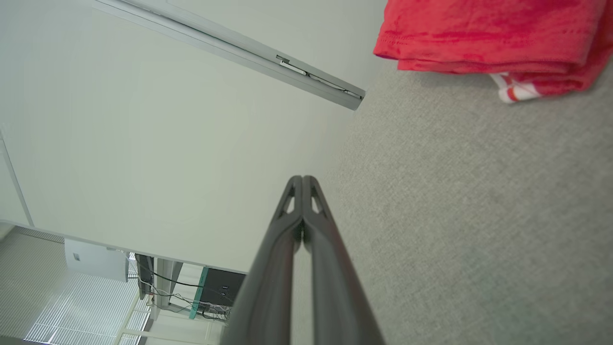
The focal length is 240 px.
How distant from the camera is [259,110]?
0.68 metres

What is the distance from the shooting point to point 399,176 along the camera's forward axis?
21.2cm

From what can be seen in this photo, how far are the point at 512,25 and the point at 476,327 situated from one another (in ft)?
0.53

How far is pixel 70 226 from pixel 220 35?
3.300 feet

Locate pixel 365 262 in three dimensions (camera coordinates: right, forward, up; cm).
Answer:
(5.7, 22.0, -8.7)

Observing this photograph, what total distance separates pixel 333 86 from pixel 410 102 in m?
0.45

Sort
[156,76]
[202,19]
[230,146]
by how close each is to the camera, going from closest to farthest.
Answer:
[202,19] → [156,76] → [230,146]

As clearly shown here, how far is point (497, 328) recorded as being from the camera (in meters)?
0.11

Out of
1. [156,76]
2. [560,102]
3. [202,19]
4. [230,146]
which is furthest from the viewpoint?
[230,146]

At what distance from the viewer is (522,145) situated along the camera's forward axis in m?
0.13

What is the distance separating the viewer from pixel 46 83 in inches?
24.05

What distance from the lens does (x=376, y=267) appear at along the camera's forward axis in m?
0.20

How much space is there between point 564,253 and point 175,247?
1191 mm

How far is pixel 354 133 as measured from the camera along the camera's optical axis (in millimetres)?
348

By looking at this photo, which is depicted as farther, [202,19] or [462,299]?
[202,19]

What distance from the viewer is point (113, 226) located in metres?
0.93

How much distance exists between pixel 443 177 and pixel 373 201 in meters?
0.08

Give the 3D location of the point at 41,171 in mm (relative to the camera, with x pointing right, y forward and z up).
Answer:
(-915, 770, -3)

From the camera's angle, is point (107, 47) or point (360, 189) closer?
point (360, 189)

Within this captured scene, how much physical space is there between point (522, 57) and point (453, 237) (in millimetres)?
107

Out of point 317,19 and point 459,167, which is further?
point 317,19

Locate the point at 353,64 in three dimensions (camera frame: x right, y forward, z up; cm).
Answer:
(12.6, 61.1, 27.7)

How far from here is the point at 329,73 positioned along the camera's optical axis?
2.043 feet
